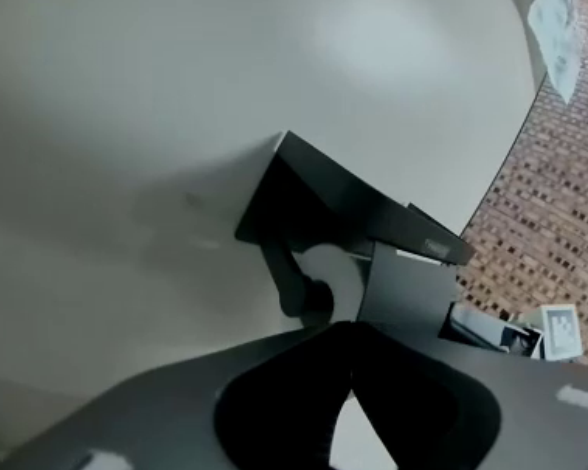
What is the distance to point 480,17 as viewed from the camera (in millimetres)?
146

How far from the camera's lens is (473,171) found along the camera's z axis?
28.9 cm

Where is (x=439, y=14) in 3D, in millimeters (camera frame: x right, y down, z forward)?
(127, -212, 137)

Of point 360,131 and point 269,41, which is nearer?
point 269,41

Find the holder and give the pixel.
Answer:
(335, 211)

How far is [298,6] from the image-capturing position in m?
0.114

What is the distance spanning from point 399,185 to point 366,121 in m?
0.090

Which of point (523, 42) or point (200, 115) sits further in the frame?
point (523, 42)

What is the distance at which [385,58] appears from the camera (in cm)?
15.1

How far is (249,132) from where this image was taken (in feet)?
0.495

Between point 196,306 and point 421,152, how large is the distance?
10.82 inches

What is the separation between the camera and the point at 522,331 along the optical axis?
16.2 centimetres

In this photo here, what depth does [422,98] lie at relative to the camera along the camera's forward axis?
18.5 centimetres

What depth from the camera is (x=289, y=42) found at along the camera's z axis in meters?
0.127

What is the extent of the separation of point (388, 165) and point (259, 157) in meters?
0.130

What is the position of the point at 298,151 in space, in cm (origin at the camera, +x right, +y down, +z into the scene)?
(0.2, -5.1, 13.9)

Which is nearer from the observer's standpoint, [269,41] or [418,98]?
[269,41]

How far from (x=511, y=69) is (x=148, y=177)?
1.557ft
